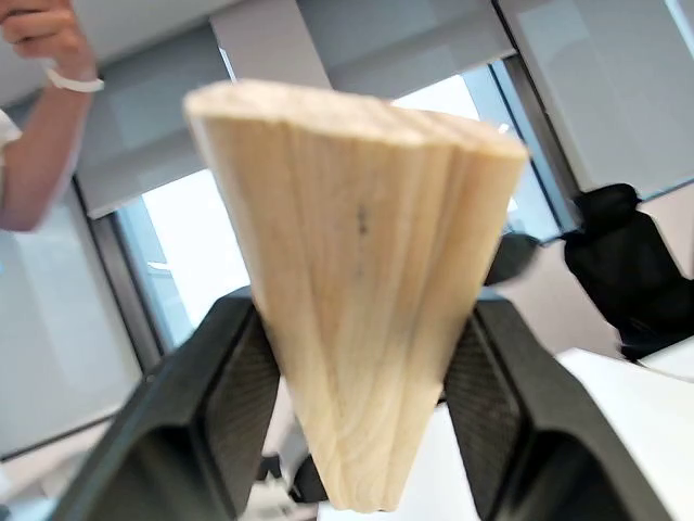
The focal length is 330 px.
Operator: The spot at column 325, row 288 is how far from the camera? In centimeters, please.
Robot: Approximately 6.2 cm
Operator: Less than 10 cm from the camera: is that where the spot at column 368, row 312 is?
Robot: Yep
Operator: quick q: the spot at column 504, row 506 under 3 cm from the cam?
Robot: Nope
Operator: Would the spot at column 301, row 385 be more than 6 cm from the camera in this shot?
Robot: Yep
